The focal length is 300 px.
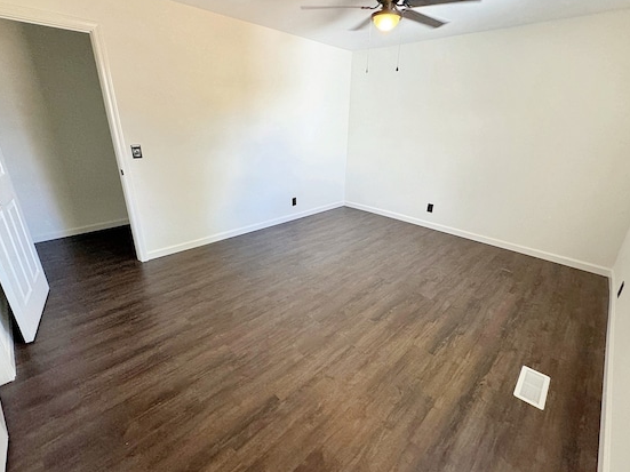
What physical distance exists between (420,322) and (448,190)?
2293 mm

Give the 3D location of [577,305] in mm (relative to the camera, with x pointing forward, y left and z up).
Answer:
(2574, -2300, -607)

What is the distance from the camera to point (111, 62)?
258cm

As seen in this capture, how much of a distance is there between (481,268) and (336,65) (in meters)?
3.40

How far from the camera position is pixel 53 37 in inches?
129

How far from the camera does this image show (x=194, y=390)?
178 centimetres

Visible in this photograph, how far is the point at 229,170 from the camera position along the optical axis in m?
3.63

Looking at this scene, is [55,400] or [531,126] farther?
[531,126]

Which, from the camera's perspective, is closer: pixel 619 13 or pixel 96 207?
pixel 619 13

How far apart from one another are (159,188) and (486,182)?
3.77m

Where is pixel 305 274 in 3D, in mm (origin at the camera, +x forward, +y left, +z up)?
(3050, 85, -389)

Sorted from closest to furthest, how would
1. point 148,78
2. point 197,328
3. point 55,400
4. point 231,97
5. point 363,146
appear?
point 55,400 → point 197,328 → point 148,78 → point 231,97 → point 363,146

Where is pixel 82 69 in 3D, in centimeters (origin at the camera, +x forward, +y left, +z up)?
(350, 267, 193)

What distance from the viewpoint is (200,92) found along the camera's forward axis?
3134mm

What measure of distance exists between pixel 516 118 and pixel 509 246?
1.50 m

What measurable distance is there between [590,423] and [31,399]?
9.95 ft

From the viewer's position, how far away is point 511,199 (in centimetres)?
351

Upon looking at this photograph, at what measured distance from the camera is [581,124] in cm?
289

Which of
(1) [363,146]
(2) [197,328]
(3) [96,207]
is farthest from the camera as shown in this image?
(1) [363,146]

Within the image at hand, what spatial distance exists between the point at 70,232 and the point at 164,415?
3318 millimetres

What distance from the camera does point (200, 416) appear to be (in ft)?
5.35

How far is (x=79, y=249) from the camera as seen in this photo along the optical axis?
349 centimetres
